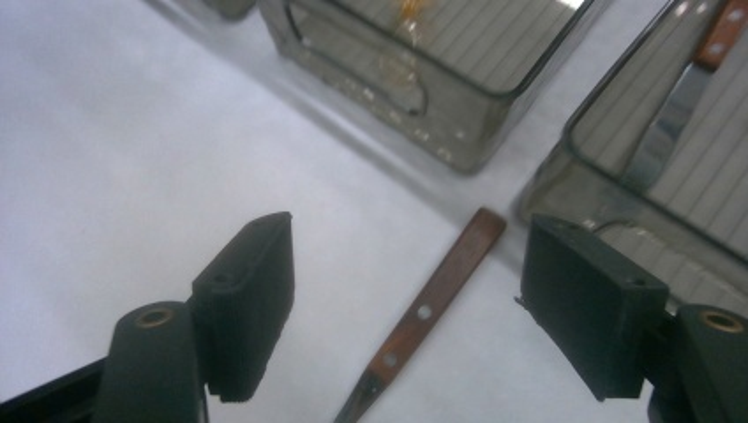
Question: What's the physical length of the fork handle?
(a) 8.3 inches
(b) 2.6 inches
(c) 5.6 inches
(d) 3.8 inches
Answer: d

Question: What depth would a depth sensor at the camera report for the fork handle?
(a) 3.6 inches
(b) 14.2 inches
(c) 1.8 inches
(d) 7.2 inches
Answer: d

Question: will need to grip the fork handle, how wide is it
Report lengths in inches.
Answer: 0.5 inches

